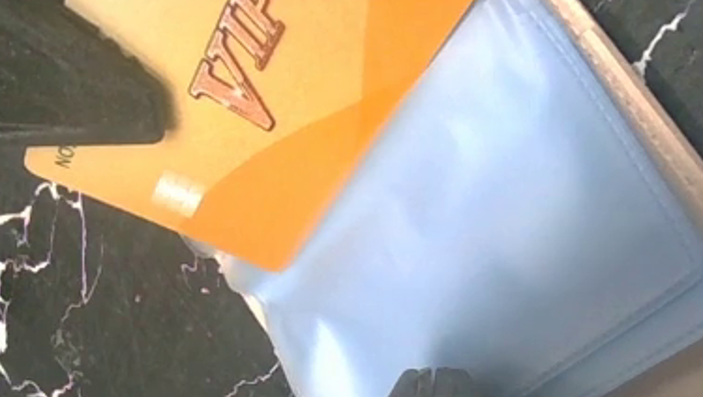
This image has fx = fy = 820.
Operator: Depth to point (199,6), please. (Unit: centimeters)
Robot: Relative to the camera, point (199,6) sits at a depth of 13.6 centimeters.
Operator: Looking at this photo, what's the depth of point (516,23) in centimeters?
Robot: From the viewpoint of this photo, point (516,23) is 12.8 centimeters away.
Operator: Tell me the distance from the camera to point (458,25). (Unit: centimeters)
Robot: Point (458,25) sits 13.3 centimeters from the camera.
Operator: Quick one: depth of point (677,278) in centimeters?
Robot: Seen from the camera, point (677,278) lies at a depth of 11.8 centimeters.
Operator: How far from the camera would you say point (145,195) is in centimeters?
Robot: Along the camera's viewing axis, point (145,195) is 15.7 centimeters out.
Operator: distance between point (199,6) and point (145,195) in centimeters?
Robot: The actual distance between point (199,6) and point (145,195) is close to 4.0 centimeters.
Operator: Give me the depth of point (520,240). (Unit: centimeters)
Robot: The scene depth at point (520,240) is 13.3 centimeters.
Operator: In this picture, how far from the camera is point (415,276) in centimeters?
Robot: The camera sees point (415,276) at a depth of 14.8 centimeters.
